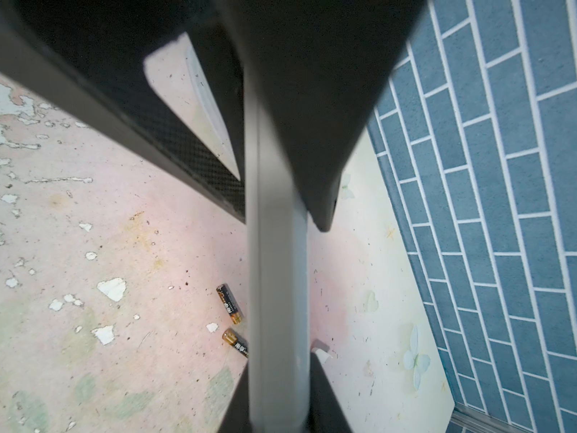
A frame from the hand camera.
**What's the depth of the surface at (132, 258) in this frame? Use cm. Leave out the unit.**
21.7

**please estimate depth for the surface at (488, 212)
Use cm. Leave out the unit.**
42.5

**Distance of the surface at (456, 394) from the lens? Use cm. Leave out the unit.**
60.9

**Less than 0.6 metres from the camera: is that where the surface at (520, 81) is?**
yes

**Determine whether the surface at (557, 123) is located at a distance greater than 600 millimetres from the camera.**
no

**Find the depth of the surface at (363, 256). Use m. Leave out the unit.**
0.431

